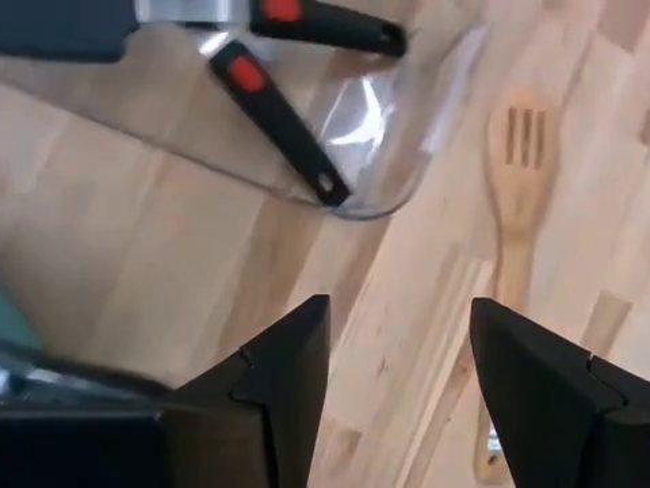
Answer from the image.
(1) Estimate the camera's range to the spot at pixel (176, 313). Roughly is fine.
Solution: I'd estimate 30 cm.
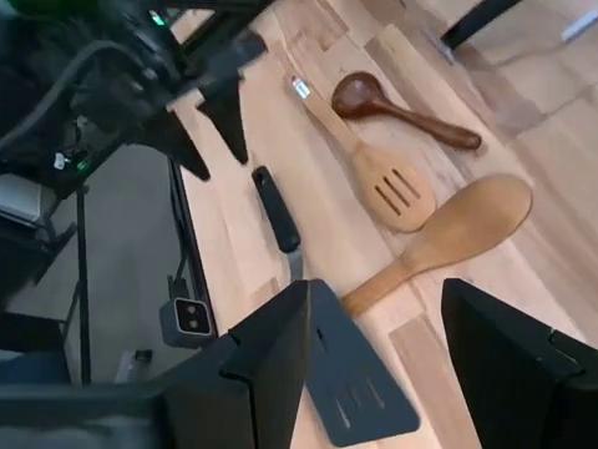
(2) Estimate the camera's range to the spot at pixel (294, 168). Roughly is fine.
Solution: I'd estimate 49 cm.
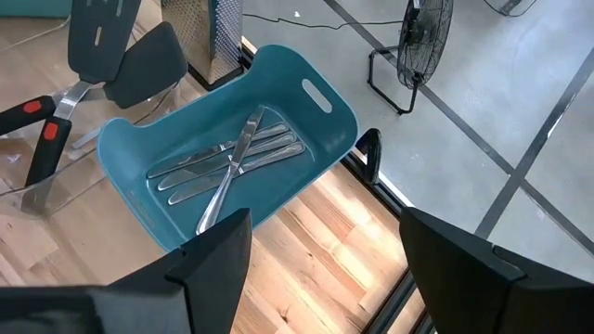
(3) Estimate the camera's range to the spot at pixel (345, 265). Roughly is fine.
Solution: I'd estimate 44 cm.
